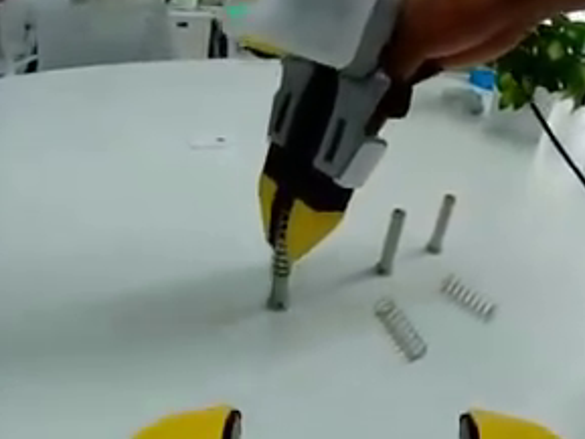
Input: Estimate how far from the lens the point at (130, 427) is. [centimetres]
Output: 20.7 cm
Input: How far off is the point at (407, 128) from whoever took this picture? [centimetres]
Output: 75.2 cm
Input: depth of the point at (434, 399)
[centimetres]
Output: 24.3 cm
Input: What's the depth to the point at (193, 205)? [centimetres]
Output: 42.2 cm
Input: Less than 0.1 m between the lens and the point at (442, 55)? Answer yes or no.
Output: No
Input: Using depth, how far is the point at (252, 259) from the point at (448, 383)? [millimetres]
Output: 185 mm
